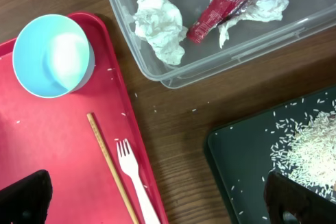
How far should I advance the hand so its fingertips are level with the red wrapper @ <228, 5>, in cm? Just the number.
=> 24.5
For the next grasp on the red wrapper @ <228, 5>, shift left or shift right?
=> right
